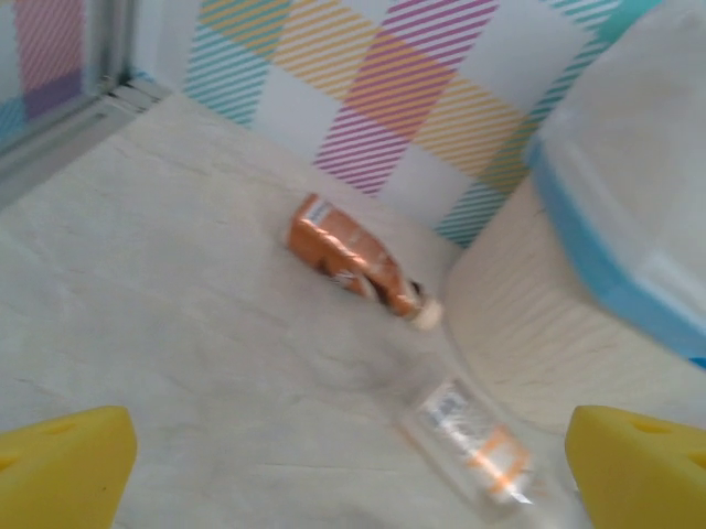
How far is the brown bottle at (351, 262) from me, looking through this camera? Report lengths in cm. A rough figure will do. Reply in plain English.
The depth of the brown bottle at (351, 262) is 37 cm.
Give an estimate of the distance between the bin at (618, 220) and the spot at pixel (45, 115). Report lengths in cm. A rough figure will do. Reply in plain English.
The Euclidean distance from the bin at (618, 220) to the spot at pixel (45, 115) measures 52 cm.
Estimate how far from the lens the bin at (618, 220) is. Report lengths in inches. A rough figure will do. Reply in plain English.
The bin at (618, 220) appears at a camera distance of 11 in.
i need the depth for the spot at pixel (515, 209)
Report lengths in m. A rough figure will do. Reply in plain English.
From the viewpoint of this photo, the spot at pixel (515, 209) is 0.38 m away.
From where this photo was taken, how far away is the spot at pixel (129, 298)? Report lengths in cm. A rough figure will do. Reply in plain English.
The spot at pixel (129, 298) appears at a camera distance of 31 cm.
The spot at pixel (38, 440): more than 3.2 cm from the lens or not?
yes
